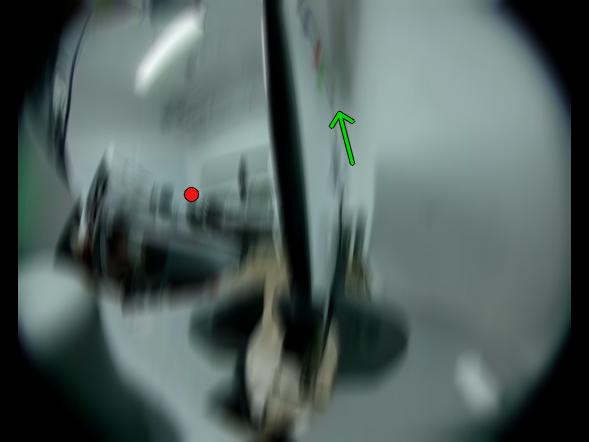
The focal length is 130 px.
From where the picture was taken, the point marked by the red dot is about 10.2 ft away.
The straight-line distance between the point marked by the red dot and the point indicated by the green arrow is 13.7 ft.
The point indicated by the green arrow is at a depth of 6.7 ft.
